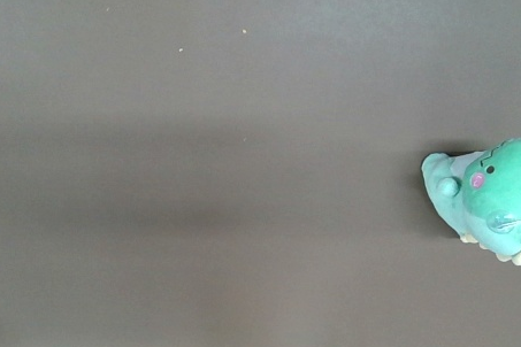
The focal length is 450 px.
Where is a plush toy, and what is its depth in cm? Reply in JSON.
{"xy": [500, 195], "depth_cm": 44.3}
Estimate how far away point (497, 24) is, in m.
0.543
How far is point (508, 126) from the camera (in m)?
0.584
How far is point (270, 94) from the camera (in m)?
0.573
